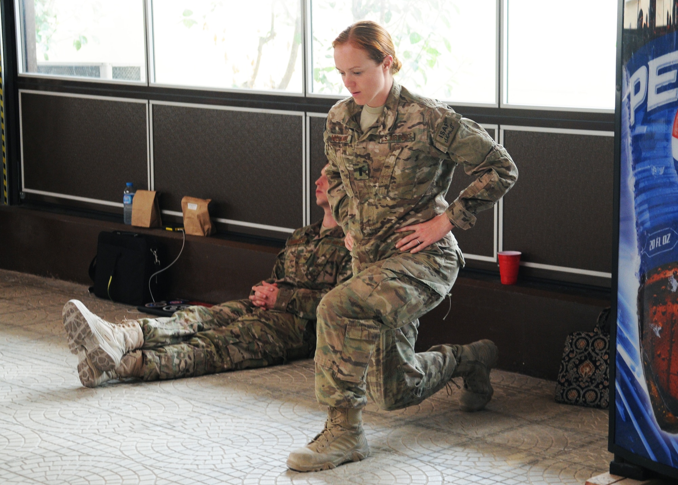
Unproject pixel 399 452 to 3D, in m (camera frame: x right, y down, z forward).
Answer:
(0.23, 0.82, 3.62)

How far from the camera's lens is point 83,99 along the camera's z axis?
718 centimetres

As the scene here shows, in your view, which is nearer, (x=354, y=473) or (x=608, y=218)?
(x=354, y=473)

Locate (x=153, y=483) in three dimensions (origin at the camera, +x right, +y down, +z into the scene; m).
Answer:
(-0.66, 0.85, 3.29)

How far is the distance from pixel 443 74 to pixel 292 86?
3.90ft

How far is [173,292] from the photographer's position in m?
6.43

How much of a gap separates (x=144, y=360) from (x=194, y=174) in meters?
2.28

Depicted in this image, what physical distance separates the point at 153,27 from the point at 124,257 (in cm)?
169

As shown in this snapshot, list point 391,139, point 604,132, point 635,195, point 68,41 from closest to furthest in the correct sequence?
point 635,195
point 391,139
point 604,132
point 68,41

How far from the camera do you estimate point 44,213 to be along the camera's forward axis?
728 centimetres

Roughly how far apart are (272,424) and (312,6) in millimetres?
2900

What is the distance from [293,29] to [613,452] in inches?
143

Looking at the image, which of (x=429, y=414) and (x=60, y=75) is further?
(x=60, y=75)

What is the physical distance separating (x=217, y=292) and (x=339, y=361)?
295 cm

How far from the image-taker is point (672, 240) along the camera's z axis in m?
2.83

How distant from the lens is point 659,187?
9.37 ft

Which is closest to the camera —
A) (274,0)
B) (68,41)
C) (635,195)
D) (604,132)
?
(635,195)

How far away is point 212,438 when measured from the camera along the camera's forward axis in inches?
149

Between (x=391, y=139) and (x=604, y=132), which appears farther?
(x=604, y=132)

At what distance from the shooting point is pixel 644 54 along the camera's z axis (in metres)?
2.87

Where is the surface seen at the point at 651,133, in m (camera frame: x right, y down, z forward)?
(0.96, -0.34, 2.87)

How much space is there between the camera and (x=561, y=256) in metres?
4.75

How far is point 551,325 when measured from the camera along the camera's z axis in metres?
4.59
